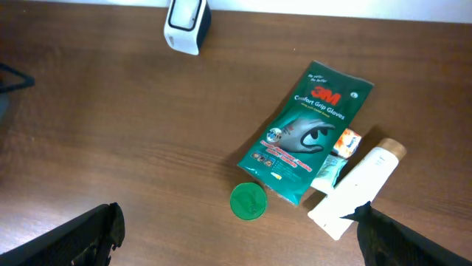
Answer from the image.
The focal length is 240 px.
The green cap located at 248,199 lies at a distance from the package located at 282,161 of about 10.1 cm.
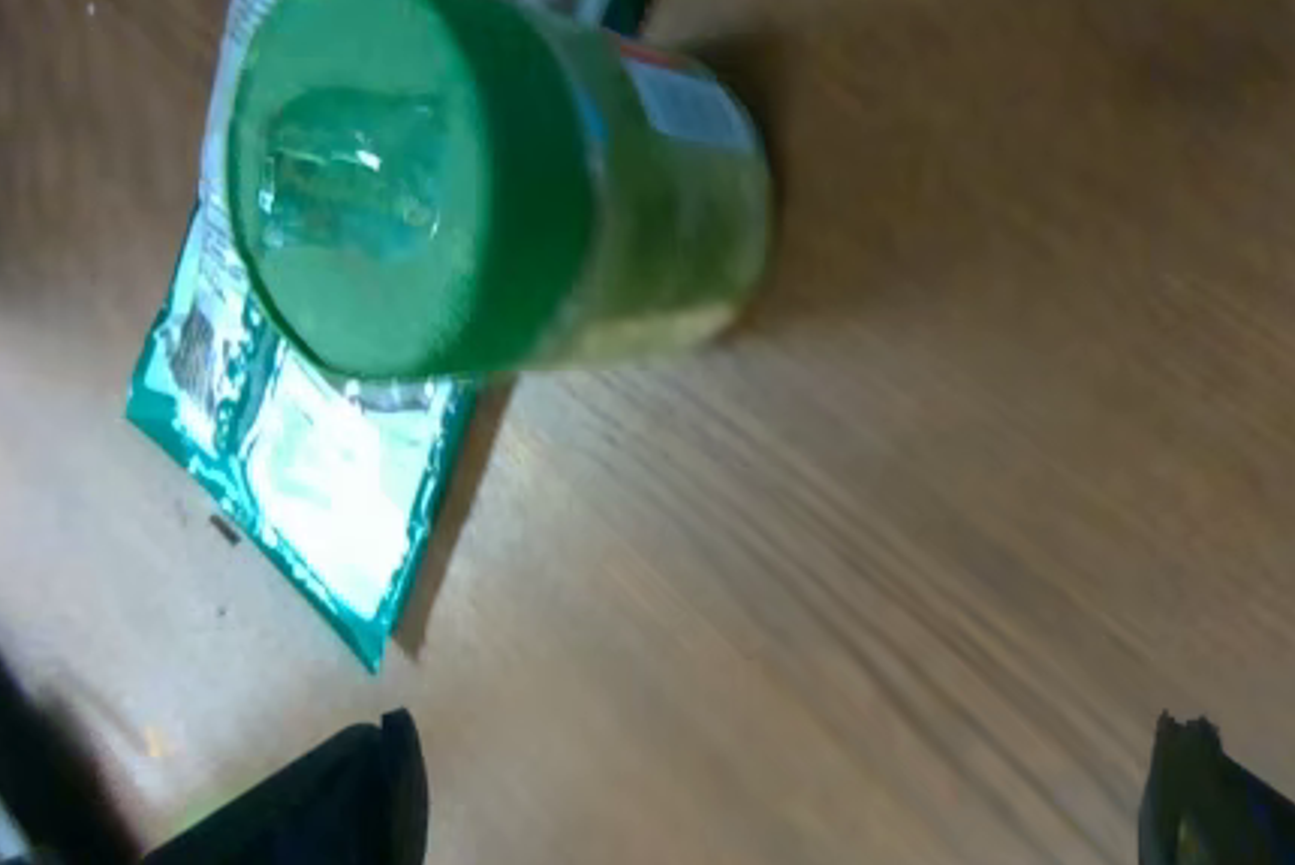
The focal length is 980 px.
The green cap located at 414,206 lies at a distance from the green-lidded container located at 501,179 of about 1.6 cm.
